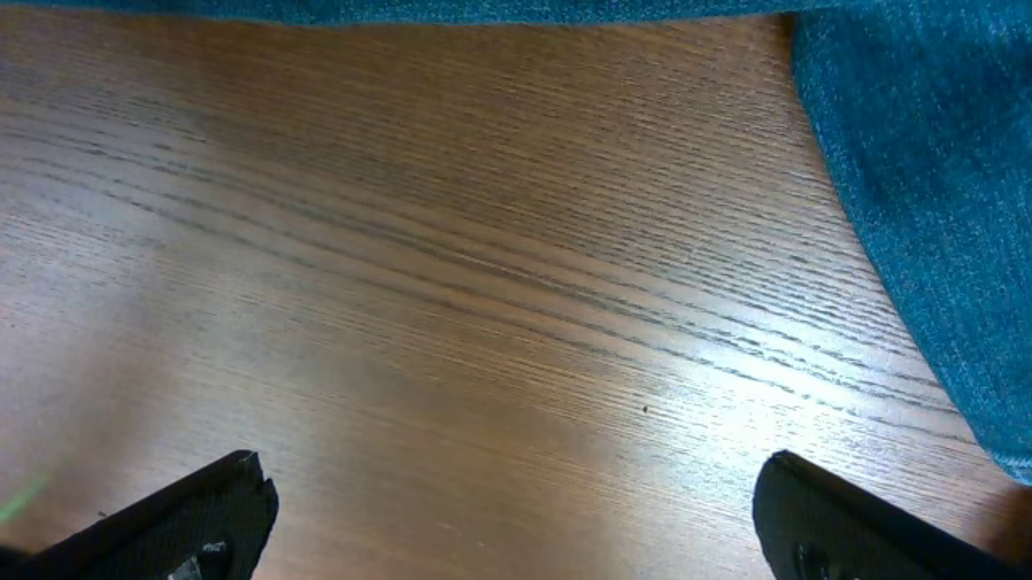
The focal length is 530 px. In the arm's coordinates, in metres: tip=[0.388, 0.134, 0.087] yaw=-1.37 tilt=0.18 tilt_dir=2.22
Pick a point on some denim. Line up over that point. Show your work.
Denim: at (911, 66)
Where the gripper would land: (558, 257)
Gap right in the image ≈ 0.085 m
Gap up in the image ≈ 0.062 m
Image right, in the arm's axes = (cos(yaw), sin(yaw)) = (cos(-1.37), sin(-1.37)) = (0.199, -0.980)
Image up, in the arm's axes = (-sin(yaw), cos(yaw)) = (0.980, 0.199)
Move = gap right · image right + gap up · image up = 0.085 · (0.199, -0.980) + 0.062 · (0.980, 0.199) = (0.078, -0.071) m
Goal = tip + move = (0.388, 0.134) + (0.078, -0.071) = (0.466, 0.063) m
Length of the move = √(0.078² + (-0.071)²) = 0.105 m
Lined up already (within 0.02 m)? 0.105 ≥ 0.02, so no
